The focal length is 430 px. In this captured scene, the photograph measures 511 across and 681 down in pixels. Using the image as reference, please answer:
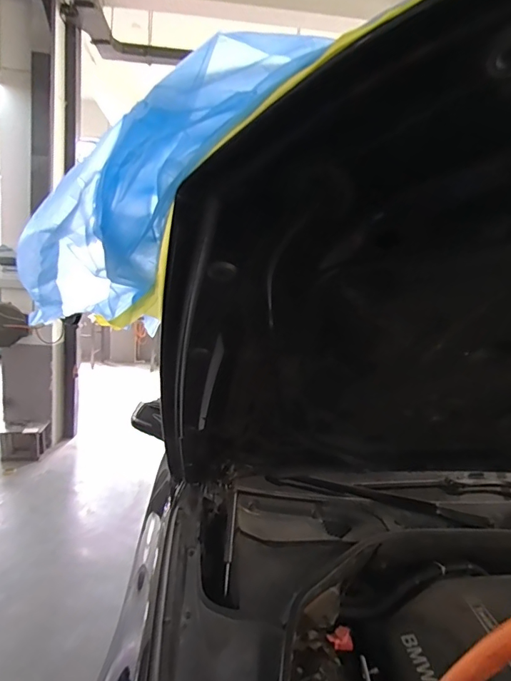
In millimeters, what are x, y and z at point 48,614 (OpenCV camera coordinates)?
(-837, 1109, 1754)

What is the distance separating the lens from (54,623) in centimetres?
171.9

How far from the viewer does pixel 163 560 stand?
994mm

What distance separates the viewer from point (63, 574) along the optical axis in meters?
2.00

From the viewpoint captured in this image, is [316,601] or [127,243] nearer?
[127,243]

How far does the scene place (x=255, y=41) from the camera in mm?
256

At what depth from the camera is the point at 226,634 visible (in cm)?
81.9

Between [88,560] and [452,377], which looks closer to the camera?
[452,377]

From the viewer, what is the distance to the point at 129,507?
2615 millimetres

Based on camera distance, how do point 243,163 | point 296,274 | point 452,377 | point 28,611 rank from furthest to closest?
1. point 28,611
2. point 452,377
3. point 296,274
4. point 243,163

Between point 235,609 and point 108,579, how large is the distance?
1.28 meters

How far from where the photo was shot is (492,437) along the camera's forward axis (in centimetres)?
87.7

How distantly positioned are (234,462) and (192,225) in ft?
2.58

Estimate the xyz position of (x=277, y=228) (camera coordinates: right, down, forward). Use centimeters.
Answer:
(1.6, -7.9, 30.5)

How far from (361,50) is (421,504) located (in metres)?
1.25

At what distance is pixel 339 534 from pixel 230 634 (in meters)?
0.43

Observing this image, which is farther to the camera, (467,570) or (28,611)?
(28,611)

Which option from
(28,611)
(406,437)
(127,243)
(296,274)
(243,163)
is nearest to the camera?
(243,163)

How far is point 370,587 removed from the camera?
106.8cm

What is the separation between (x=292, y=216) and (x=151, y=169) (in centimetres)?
9.6

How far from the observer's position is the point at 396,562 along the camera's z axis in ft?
3.56

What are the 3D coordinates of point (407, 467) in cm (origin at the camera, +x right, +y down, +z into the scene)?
(38.2, 32.1, 109.0)
